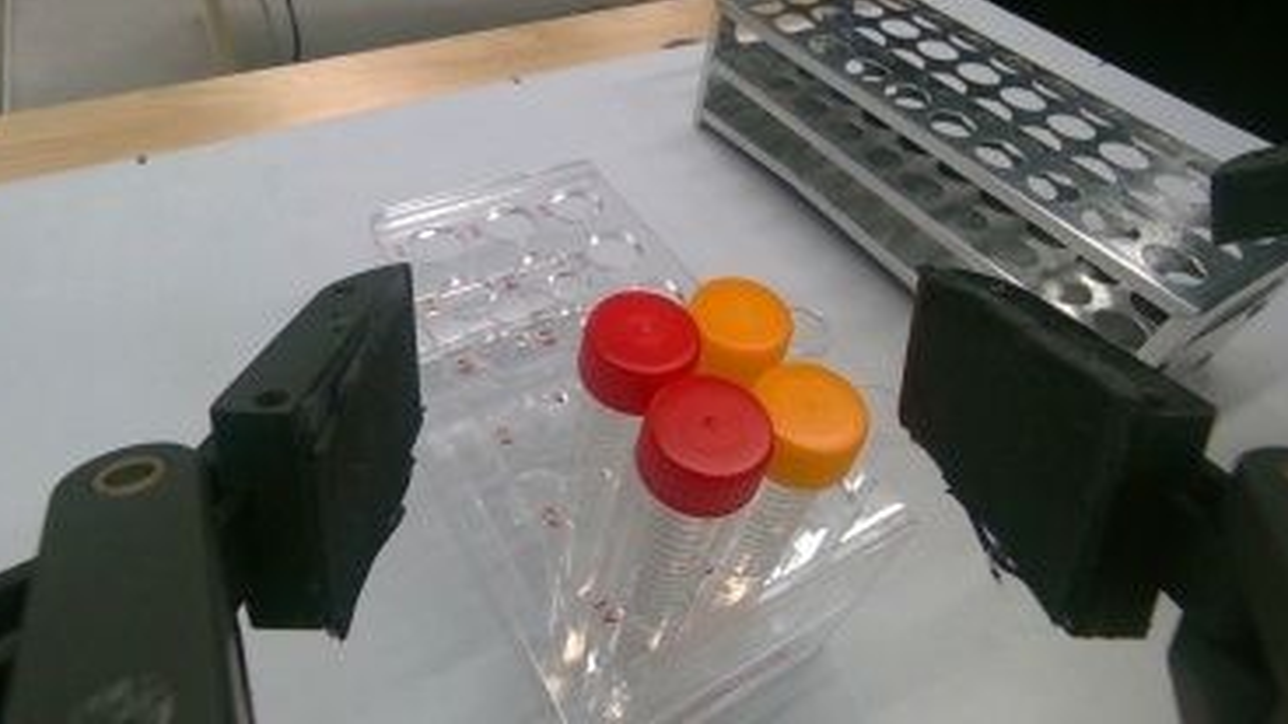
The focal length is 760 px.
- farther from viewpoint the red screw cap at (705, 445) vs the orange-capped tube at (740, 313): orange-capped tube
